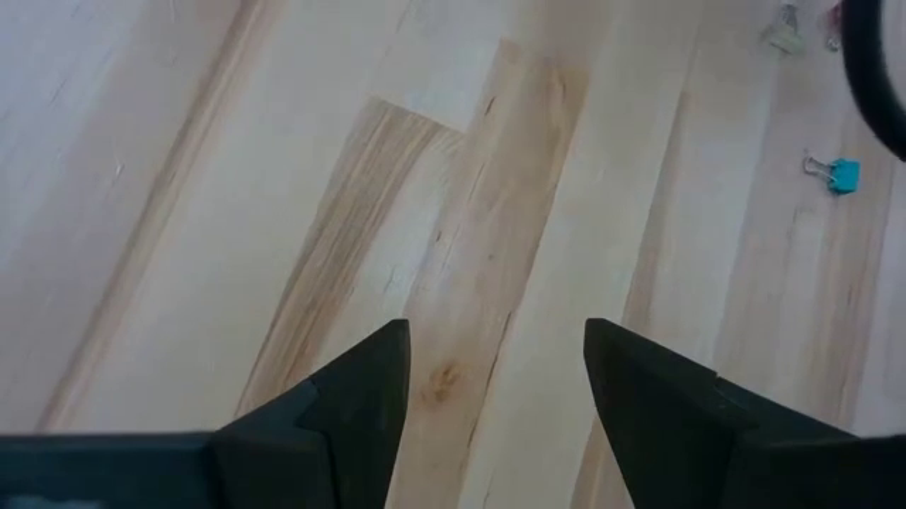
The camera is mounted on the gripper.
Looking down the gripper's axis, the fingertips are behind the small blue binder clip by 12.6 cm.
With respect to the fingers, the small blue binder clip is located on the right.
